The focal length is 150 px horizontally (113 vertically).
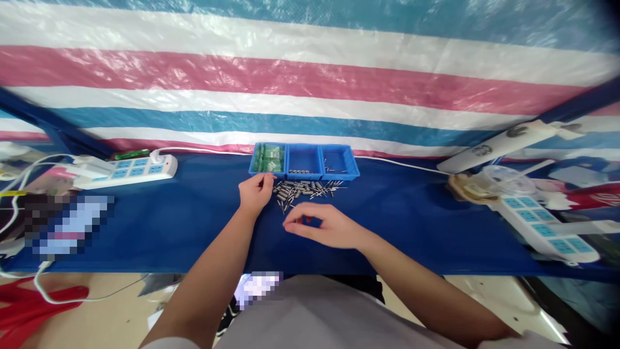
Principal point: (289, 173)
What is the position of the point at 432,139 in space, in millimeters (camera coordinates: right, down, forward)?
(385, -120, 411)

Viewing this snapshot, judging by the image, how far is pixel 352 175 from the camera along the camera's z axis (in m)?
0.412

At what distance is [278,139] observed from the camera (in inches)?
18.43

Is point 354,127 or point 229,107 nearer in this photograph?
point 229,107

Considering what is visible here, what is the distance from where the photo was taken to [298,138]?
0.472 m

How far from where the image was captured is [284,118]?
0.391 m

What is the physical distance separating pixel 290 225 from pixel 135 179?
44.7cm

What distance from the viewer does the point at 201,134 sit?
0.430 m

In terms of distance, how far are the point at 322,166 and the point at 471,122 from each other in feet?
1.217

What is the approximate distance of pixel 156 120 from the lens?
1.265ft

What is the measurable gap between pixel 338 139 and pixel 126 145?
0.665 m

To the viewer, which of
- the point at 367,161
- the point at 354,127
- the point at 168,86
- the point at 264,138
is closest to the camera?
the point at 168,86

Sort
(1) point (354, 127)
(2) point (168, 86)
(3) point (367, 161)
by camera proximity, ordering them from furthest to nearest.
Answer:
(3) point (367, 161) → (1) point (354, 127) → (2) point (168, 86)

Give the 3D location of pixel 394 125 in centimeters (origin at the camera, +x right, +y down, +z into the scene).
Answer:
(27.4, -16.3, 39.8)

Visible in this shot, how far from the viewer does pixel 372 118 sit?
381 millimetres

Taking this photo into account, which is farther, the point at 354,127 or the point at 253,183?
the point at 354,127

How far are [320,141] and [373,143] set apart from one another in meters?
0.163

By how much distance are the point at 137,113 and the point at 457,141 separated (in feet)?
2.777

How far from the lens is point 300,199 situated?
1.330 ft

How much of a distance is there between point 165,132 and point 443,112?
2.305 ft

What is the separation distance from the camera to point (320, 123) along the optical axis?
40.7 centimetres

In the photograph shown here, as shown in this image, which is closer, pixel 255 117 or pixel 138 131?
pixel 255 117

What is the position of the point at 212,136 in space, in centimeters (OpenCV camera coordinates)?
(-22.2, -13.8, 43.9)
